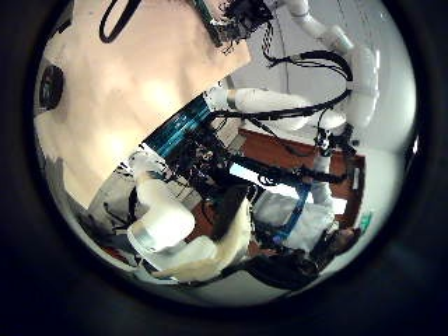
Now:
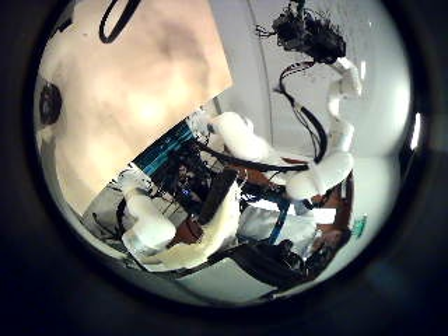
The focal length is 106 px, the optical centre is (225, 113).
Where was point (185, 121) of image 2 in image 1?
[202, 96]
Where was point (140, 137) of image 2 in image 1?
[152, 116]
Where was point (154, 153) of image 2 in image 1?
[168, 131]
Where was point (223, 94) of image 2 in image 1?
[235, 74]
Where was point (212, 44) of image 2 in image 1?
hidden
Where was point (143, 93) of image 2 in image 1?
[155, 64]
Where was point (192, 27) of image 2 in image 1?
out of view
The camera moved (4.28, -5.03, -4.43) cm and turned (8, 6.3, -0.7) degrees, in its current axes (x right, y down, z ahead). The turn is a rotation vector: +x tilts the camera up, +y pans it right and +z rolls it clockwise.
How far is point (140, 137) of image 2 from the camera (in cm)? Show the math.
Same point in image 1: (152, 116)
Lens distortion: too large to triangulate
Estimated depth ≈ 32.2 cm
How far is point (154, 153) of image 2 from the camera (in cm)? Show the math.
Same point in image 1: (168, 131)
Lens distortion: too large to triangulate
Estimated depth ≈ 40.6 cm
